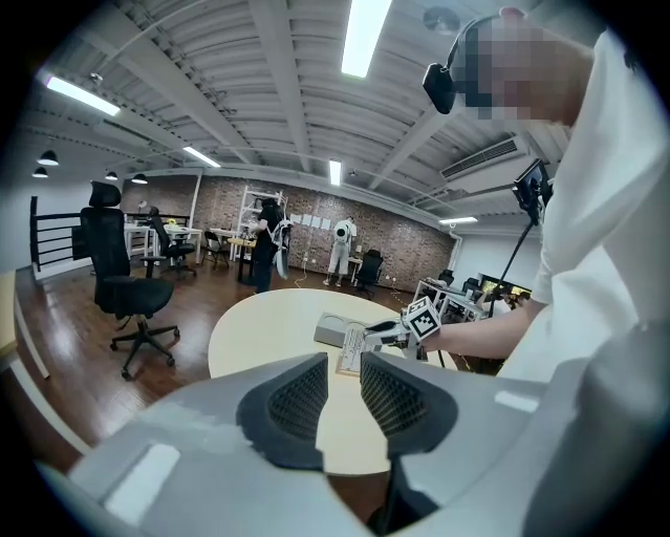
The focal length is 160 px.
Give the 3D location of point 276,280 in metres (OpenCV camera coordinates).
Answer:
(-1.232, 0.251, 3.211)

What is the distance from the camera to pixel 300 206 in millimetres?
4110

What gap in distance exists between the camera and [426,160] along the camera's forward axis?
2.257m

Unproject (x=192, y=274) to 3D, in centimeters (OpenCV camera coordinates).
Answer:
(-264.0, 9.4, 237.3)

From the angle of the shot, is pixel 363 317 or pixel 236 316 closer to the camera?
pixel 236 316

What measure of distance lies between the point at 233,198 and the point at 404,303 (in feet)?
18.048

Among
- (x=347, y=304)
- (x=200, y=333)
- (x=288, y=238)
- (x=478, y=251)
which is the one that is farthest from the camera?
(x=478, y=251)

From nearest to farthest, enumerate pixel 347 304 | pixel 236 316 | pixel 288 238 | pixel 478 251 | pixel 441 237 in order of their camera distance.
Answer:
pixel 236 316 → pixel 347 304 → pixel 288 238 → pixel 478 251 → pixel 441 237

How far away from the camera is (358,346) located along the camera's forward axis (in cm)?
41.6

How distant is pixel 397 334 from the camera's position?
361mm

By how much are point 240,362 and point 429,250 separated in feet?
16.610

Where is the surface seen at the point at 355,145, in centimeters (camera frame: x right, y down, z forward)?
(36.5, -222.2, 242.9)

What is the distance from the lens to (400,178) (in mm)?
3152

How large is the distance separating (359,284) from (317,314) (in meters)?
3.377

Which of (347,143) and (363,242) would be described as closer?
(347,143)

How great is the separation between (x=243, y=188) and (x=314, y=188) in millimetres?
2089

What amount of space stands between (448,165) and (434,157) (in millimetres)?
292

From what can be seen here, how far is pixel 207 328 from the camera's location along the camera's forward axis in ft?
4.361

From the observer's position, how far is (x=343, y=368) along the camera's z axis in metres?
0.409

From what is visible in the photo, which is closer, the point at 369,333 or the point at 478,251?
the point at 369,333

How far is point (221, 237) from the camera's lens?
375.2cm

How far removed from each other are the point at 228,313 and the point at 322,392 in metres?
0.621

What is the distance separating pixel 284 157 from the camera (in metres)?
3.361
